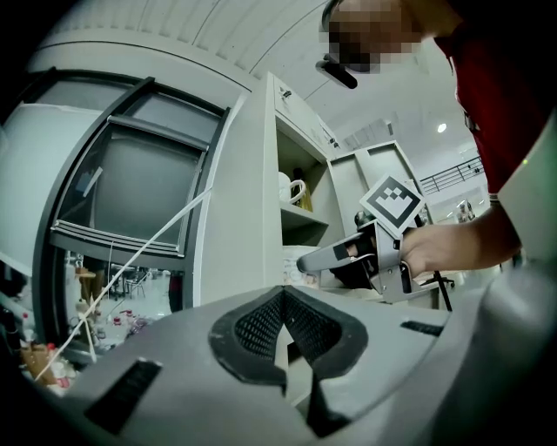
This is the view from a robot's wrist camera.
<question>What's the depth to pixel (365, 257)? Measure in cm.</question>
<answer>Close to 15.0 cm.</answer>
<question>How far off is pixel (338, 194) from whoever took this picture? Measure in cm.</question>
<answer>It's about 39.0 cm away.</answer>
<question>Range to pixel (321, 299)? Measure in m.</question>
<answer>The camera is 0.084 m from pixel (321, 299).</answer>
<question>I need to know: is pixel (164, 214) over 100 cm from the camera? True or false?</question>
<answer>false</answer>
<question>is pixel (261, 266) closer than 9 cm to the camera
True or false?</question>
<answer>false</answer>
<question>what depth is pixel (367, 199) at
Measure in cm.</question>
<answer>Depth: 14.5 cm.</answer>
